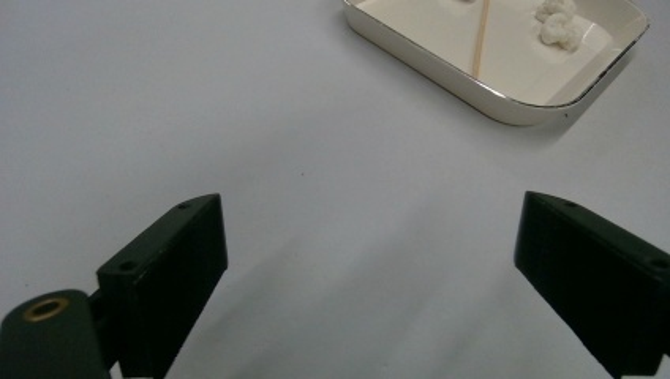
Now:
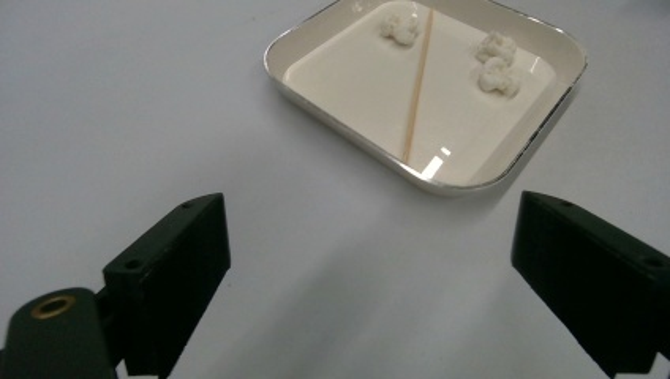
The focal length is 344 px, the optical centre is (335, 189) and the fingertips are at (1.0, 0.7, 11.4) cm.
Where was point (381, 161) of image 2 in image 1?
[448, 89]
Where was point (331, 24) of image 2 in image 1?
out of view
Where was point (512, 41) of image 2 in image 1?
[573, 3]
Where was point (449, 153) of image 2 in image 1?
[515, 88]
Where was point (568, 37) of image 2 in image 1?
[626, 1]
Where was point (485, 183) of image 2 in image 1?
[559, 105]
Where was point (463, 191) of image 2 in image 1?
[537, 111]
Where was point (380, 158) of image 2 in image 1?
[448, 84]
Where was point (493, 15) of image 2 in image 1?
out of view
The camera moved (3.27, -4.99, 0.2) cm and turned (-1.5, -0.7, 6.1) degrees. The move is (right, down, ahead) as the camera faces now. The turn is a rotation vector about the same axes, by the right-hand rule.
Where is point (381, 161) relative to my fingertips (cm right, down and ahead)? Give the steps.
In image 1: (448, 89)
Lens distortion: small
With the camera's turn undone = (448, 89) rotated by (1.5, 0.7, -6.1) degrees = (442, 67)
Parallax in y = 67 - 161 = -94 px
Pixels from centre = 67 - 189 = -122 px
Depth = (focal length * move down - pixels from centre * move ahead) / parallax = (344 * (-4.99) - (-122) * 0.2) / (-94) = (-1716.56 - (-24.4)) / (-94) = -1692.16 / (-94) = 18.0 cm
Right of the camera = (x - centre x) * depth / focal length = (381 - 335) * 18.0 / 344 = 2.4 cm
Down from the camera = (y - centre y) * depth / focal length = (161 - 189) * 18.0 / 344 = -1.5 cm
Offset = (right, down, depth) - fingertips = (2.4, -1.5, 18.0) - (1.0, 0.7, 11.4) = (1.4, -2.2, 6.6) cm
Between the fingers? no
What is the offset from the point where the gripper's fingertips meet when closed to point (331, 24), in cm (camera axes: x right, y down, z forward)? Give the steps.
In image 1: out of view, so can't triangulate
Depth ≈ 22.9 cm
Right of the camera = (x - centre x) * depth / focal length = (331 - 335) * 22.9 / 344 = -0.3 cm
Down from the camera = (y - centre y) * depth / focal length = (24 - 189) * 22.9 / 344 = -11.0 cm
Offset = (right, down, depth) - fingertips = (-0.3, -11.0, 22.9) - (1.0, 0.7, 11.4) = (-1.3, -11.7, 11.5) cm
Between the fingers? no
